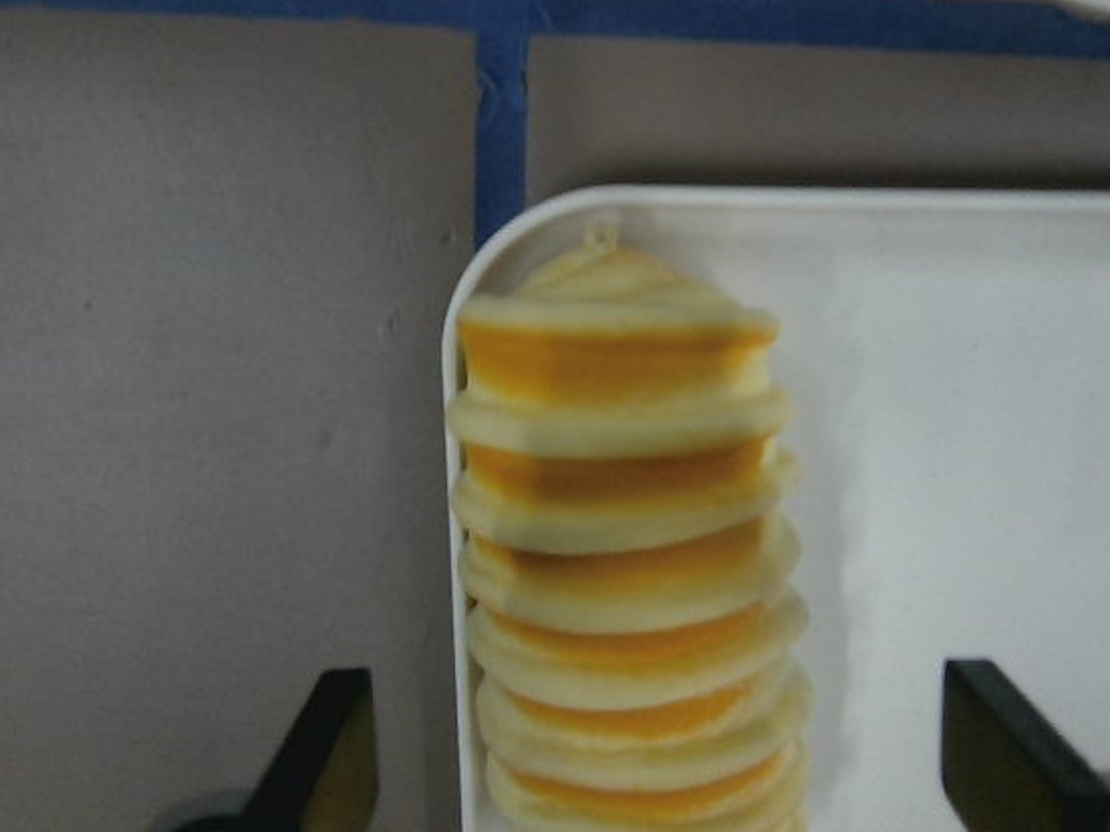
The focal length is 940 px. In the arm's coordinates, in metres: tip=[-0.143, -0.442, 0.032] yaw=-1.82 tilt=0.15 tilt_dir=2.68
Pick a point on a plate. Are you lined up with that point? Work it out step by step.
Plate: pixel (996, 359)
Spot straight below the gripper: (651, 685)
Offset right in the picture ≈ 0.069 m
Offset up in the picture ≈ 0.046 m
Picture right, in the arm's axes = (cos(yaw), sin(yaw)) = (cos(-1.82), sin(-1.82)) = (-0.247, -0.969)
Picture up, in the arm's axes = (-sin(yaw), cos(yaw)) = (0.969, -0.247)
Move = offset right × picture right + offset up × picture up = 0.069 × (-0.247, -0.969) + 0.046 × (0.969, -0.247) = (0.028, -0.078) m
New position = tip + move = (-0.143, -0.442) + (0.028, -0.078) = (-0.115, -0.520) m
Length of the move = √(0.028² + (-0.078)²) = 0.083 m
Lined up (within 0.02 m)? 0.083 ≥ 0.02, so no
